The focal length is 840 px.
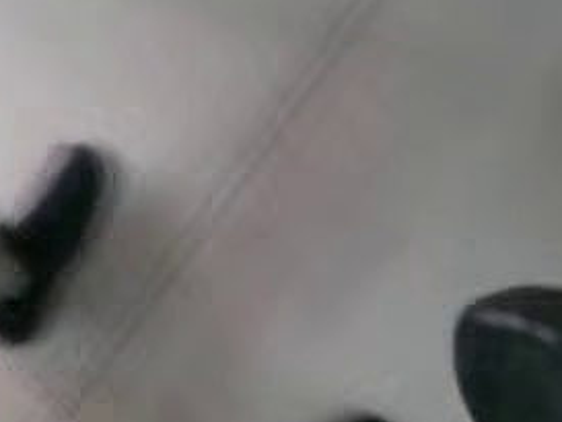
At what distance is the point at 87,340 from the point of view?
701 mm

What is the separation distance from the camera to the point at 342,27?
72.9cm

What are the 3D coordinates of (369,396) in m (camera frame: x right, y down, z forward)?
(0.068, 0.145, 0.664)

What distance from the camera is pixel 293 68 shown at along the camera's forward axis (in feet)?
2.399

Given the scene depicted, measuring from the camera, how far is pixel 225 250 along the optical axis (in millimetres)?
704

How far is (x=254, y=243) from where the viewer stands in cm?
70.2

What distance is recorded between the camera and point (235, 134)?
2.385ft

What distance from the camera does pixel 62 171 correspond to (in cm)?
72.1

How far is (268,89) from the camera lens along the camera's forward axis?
732mm

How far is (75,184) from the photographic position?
2.344 feet

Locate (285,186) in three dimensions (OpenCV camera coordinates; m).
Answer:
(0.002, -0.020, 0.708)

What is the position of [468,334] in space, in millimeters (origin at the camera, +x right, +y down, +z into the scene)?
(22, 15, 103)
